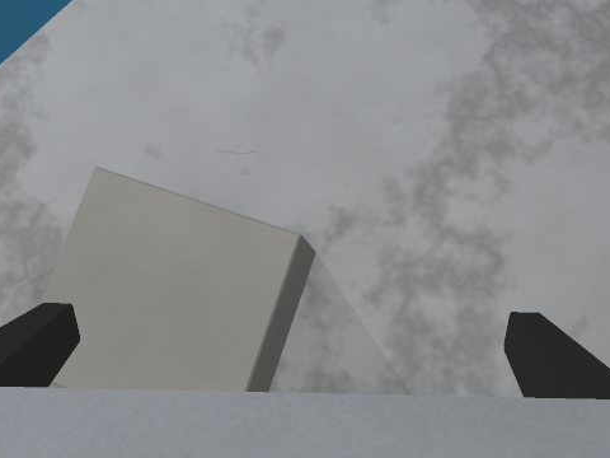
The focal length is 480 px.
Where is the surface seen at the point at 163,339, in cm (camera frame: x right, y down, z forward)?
(-5.0, 3.9, 17.0)

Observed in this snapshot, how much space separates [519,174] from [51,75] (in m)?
0.263

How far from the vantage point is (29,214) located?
267 mm

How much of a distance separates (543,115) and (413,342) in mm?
139

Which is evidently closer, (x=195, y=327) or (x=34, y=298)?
(x=195, y=327)

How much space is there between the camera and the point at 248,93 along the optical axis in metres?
0.265

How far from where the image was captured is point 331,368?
24.2 centimetres

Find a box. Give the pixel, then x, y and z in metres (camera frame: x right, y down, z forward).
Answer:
(174, 290), at (-0.046, 0.022, 0.172)

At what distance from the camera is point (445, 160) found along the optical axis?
250 mm

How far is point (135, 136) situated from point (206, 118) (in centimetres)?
4.0

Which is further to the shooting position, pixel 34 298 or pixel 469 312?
pixel 34 298

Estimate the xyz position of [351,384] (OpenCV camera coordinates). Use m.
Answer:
(0.023, 0.078, 0.240)

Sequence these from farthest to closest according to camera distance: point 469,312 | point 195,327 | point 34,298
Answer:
1. point 34,298
2. point 469,312
3. point 195,327

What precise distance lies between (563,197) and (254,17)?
0.195 metres

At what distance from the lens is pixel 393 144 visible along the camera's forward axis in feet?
0.832

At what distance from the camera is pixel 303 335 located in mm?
245

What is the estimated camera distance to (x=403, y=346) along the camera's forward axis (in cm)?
24.0

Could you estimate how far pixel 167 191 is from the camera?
0.178 meters
